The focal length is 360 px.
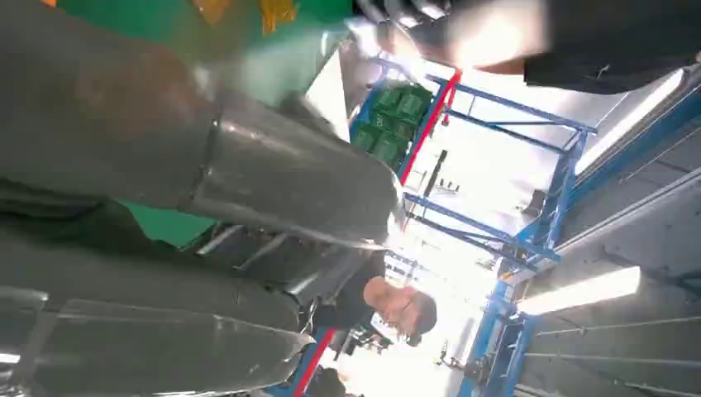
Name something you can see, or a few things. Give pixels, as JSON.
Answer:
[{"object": "blurred person", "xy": [397, 308]}]

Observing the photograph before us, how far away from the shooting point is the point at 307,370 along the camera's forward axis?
2339 mm
